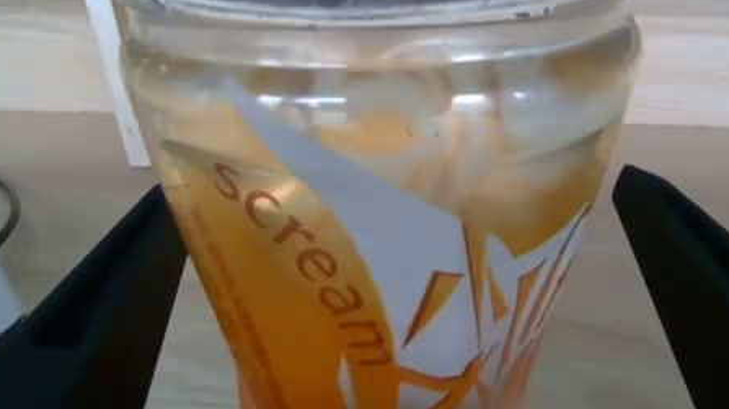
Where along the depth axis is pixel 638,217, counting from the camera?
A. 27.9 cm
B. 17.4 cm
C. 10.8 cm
C
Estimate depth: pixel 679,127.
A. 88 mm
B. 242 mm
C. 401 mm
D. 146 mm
C
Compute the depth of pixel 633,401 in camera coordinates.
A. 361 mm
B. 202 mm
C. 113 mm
B
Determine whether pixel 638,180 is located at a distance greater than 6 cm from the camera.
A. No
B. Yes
B
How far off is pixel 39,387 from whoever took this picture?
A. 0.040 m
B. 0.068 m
B
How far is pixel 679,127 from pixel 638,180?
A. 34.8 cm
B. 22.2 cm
A
